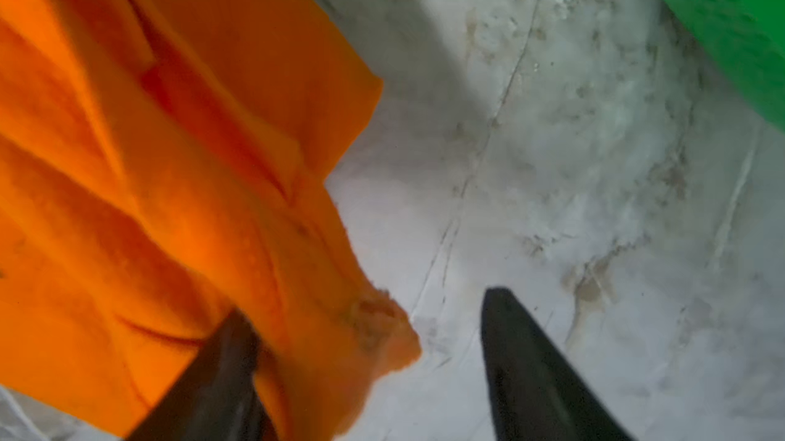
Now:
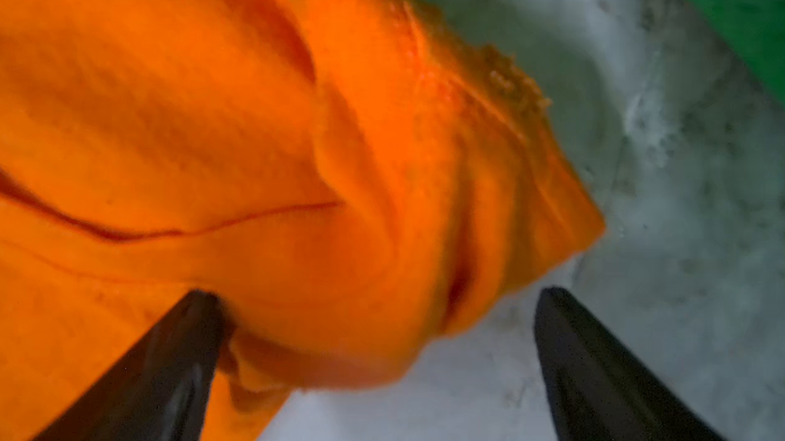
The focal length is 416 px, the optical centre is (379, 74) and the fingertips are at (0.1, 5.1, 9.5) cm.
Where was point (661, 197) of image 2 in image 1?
[564, 41]
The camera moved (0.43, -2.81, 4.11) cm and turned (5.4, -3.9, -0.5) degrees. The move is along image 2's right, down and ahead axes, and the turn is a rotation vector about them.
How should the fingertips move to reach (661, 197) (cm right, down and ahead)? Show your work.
Same point in image 1: (564, 41)
Lens distortion: small, but non-square pixels can throw off triangulation
Depth ≈ 11.5 cm
Right of the camera ≈ 7.8 cm
Down from the camera ≈ 3.2 cm
From the fingertips = (right, down, depth) - fingertips = (7.8, 3.2, 11.5) - (0.1, 5.1, 9.5) = (7.7, -1.9, 2.0) cm
Is that point where the fingertips would close? no
